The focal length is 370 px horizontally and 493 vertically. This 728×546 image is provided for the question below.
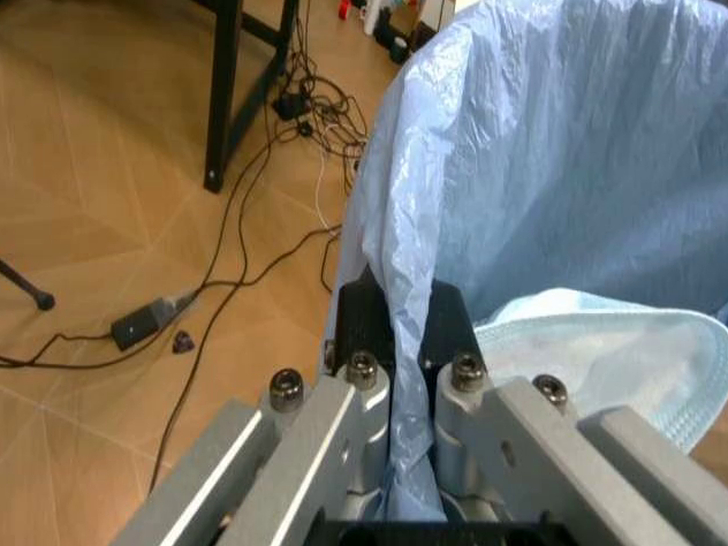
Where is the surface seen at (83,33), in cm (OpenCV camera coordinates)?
(-105.4, -67.4, 139.9)

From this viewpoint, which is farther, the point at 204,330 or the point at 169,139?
the point at 169,139

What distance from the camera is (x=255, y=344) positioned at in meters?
1.04

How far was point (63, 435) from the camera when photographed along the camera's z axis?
77.7cm

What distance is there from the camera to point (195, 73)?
5.029ft

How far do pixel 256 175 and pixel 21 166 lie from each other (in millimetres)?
657

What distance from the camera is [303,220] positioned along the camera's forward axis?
1.34m

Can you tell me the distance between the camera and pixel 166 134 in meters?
1.30

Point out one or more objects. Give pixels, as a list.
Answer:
- crinkled light-blue bag (550,157)

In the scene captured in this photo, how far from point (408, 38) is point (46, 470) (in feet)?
7.25

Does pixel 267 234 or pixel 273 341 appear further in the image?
pixel 267 234

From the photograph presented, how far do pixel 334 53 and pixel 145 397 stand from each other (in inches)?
66.12

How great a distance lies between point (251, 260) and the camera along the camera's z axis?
1176mm

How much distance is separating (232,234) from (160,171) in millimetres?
287

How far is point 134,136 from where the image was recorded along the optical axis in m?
1.25

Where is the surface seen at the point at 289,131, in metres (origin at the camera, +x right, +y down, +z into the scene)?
(-0.309, -0.443, 1.570)

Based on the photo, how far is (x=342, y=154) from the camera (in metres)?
1.63
